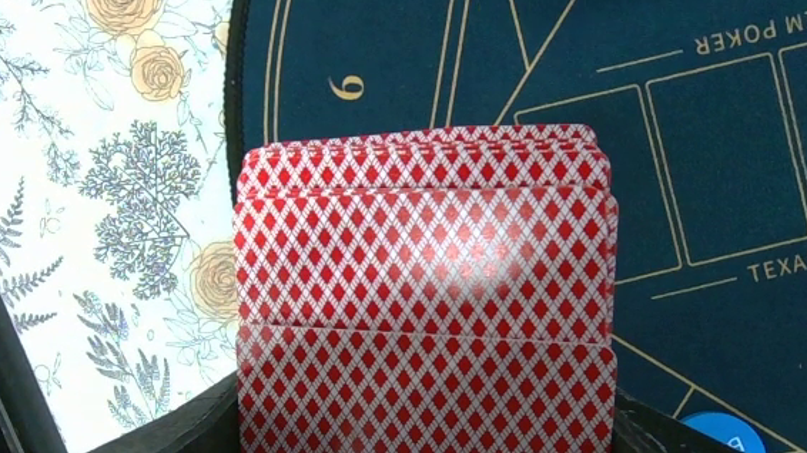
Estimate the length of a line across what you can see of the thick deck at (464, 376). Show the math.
Physical size ≈ 6.3 cm
Edges: (240, 376), (613, 376)
Size in the image = 613 - 240 = 373 px
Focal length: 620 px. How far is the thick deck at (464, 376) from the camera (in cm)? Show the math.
Depth = focal length × physical size / size in the image = 620 × 6.3 / 373 = 10.5 cm
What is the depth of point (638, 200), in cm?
28.9
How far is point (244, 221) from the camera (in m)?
0.108
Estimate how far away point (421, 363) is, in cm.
10.2
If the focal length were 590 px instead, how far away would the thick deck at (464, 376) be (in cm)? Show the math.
Depth = focal length × physical size / size in the image = 590 × 6.3 / 373 = 10.0 cm
